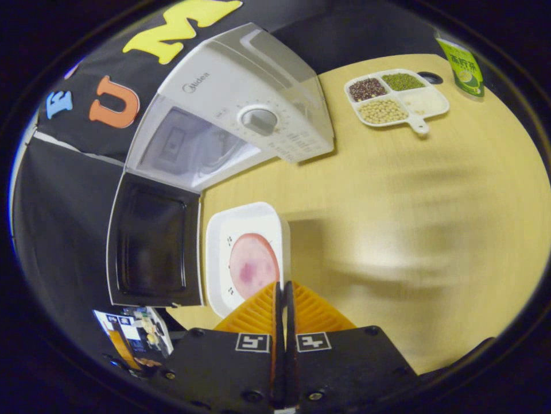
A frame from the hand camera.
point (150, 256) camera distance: 332 mm
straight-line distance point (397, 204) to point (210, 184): 406 mm
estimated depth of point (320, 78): 315 mm
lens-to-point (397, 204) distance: 181 mm
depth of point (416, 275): 144 mm
